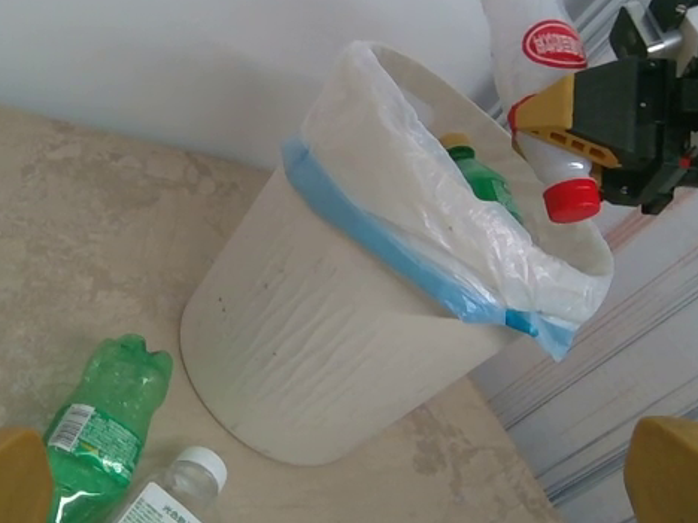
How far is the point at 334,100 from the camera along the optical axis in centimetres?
37.9

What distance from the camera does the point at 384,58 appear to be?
485mm

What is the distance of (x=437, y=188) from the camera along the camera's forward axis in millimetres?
342

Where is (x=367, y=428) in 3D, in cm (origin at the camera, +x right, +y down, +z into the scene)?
(1.5, 14.1, 50.1)

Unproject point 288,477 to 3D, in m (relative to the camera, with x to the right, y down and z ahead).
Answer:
(-0.053, 0.189, 0.514)

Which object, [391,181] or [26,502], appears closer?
[26,502]

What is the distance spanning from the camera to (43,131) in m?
0.602

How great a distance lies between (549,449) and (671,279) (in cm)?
28.3

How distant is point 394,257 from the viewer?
0.362 m

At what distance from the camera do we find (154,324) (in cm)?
52.9

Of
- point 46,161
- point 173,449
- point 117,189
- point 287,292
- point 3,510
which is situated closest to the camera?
point 3,510

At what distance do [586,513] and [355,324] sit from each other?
569 millimetres

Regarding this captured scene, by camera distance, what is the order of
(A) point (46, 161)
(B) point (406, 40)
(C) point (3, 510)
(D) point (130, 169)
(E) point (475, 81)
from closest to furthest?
(C) point (3, 510)
(A) point (46, 161)
(D) point (130, 169)
(B) point (406, 40)
(E) point (475, 81)

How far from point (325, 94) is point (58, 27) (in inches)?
14.03

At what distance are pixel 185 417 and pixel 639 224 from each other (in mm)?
622

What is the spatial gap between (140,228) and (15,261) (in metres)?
0.145

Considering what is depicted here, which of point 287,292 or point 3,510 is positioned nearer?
point 3,510

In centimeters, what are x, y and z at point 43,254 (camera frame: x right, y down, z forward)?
(-26.8, -0.7, 49.9)

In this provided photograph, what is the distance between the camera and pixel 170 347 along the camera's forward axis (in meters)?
0.523

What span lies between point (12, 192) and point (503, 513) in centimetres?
61.7

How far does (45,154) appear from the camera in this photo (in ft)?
1.907

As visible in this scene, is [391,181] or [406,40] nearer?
[391,181]

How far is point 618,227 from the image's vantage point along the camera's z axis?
2.603 feet
